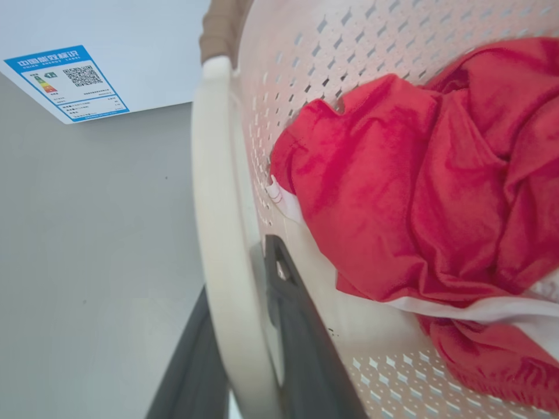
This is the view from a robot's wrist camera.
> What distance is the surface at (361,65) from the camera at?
16.4 centimetres from the camera.
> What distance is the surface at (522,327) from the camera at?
14.8 centimetres from the camera.
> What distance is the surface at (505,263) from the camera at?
16.1 centimetres from the camera.
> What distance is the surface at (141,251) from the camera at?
19.5 centimetres from the camera.
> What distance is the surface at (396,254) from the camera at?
17.3 centimetres from the camera.
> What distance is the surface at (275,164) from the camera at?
17.4 centimetres from the camera.
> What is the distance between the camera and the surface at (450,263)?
The surface at (450,263) sits about 17.0 centimetres away.
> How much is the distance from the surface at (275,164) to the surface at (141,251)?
Roughly 11.3 centimetres in a straight line.
